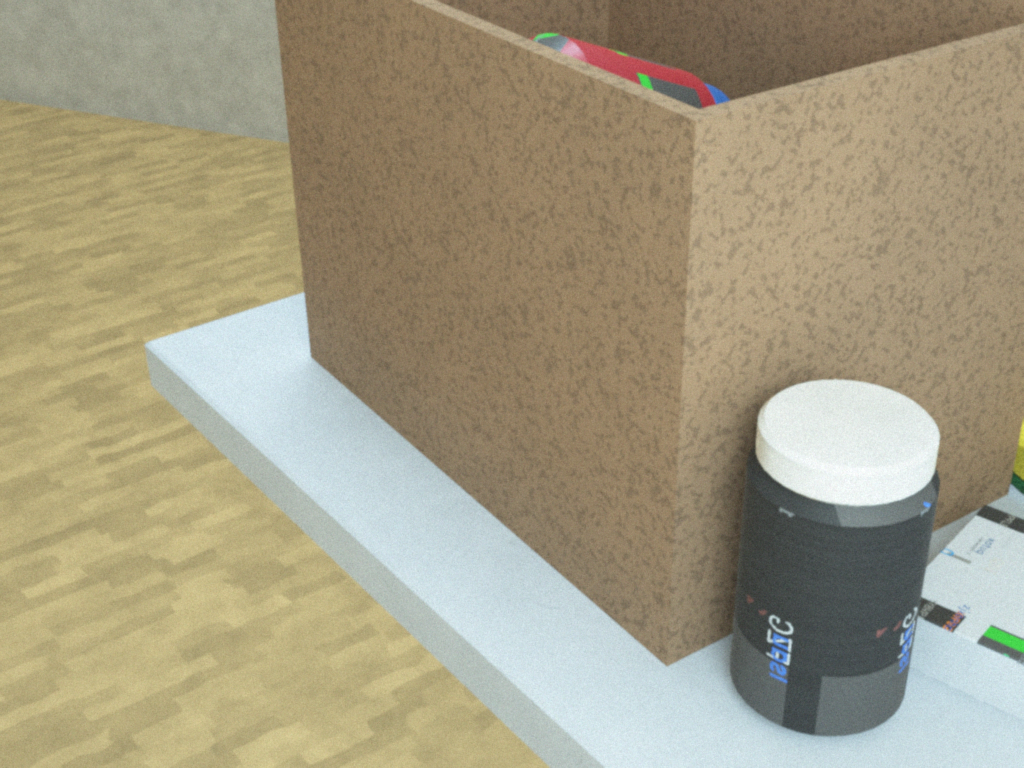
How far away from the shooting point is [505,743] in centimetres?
176.7

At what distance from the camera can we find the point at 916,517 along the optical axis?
18.02 inches

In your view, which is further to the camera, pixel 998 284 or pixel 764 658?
pixel 998 284

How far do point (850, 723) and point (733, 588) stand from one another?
0.234 feet

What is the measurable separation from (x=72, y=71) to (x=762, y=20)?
3.46 m

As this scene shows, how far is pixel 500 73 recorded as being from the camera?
20.20 inches

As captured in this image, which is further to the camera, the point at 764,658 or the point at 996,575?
the point at 996,575

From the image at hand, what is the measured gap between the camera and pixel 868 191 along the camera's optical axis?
19.28 inches

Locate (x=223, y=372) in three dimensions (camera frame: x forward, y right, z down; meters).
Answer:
(0.743, -0.153, -0.006)

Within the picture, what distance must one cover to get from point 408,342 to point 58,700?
54.72 inches

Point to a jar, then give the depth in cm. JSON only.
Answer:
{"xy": [833, 555], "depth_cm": 45.9}

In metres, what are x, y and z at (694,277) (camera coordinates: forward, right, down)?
(0.458, 0.060, -0.035)

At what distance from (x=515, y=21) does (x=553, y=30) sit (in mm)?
26

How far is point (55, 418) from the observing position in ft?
8.07

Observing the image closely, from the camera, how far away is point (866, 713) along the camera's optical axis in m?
0.50

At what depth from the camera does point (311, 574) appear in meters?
2.07

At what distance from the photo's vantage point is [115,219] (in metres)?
3.21

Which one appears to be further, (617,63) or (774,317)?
(617,63)
